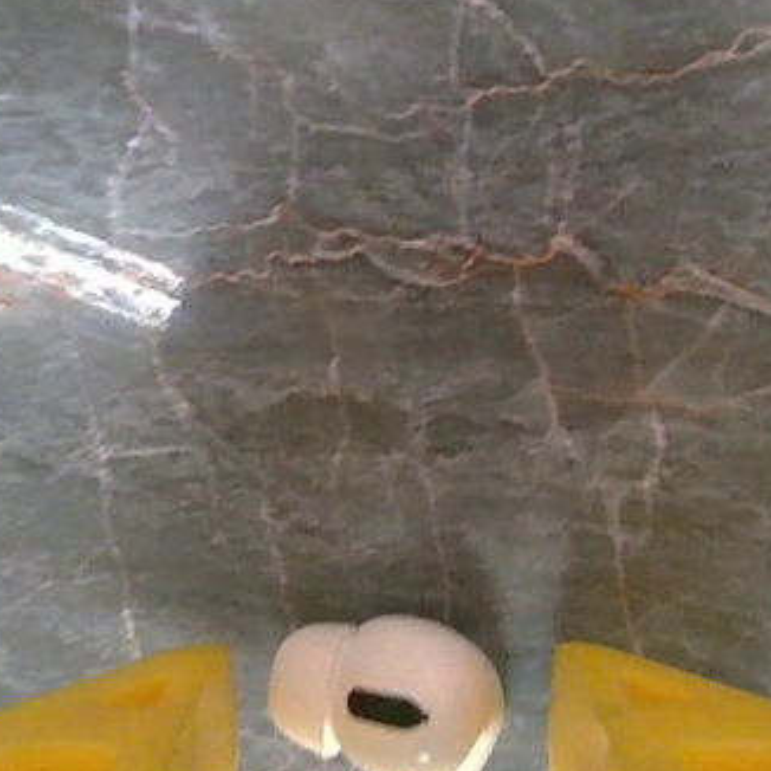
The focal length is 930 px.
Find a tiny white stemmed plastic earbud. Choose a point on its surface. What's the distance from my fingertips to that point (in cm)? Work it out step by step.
Where the fingertips would meet: at (394, 687), depth: about 9.3 cm
Tiny white stemmed plastic earbud: at (393, 691), depth: about 8.6 cm
Ahead = object depth - fingertip depth = 8.6 - 9.3 = -0.7 cm
Right of the fingertips: about 0.0 cm
Down from the fingertips: about -0.2 cm
Total distance = sqrt(ahead^2 + right^2 + down^2) = sqrt((-0.7)^2 + 0.0^2 + (-0.2)^2) = 0.7 cm
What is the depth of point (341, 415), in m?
0.085
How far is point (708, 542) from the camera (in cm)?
8.5
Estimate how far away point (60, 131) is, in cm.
7.6
